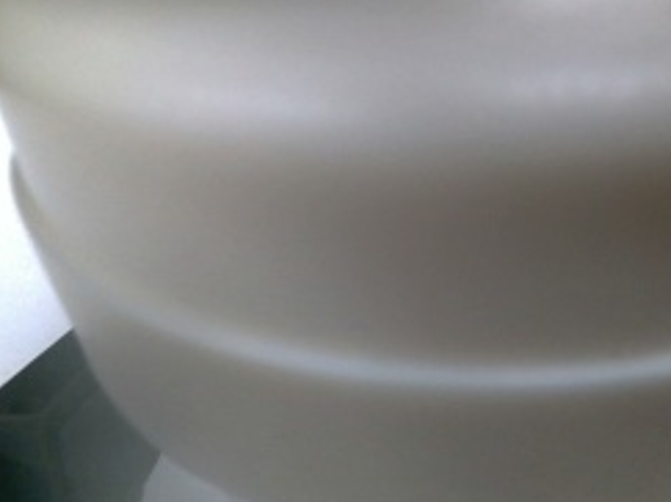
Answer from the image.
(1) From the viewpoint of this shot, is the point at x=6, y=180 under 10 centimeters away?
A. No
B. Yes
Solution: A. No
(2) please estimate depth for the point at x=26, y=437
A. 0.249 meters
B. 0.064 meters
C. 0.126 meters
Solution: B. 0.064 meters
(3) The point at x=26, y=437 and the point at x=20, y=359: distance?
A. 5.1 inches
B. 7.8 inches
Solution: A. 5.1 inches
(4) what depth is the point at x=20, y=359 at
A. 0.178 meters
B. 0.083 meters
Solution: A. 0.178 meters
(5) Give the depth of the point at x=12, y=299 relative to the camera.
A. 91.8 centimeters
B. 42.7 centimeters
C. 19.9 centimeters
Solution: C. 19.9 centimeters
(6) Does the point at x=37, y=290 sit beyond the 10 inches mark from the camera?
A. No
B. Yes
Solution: A. No
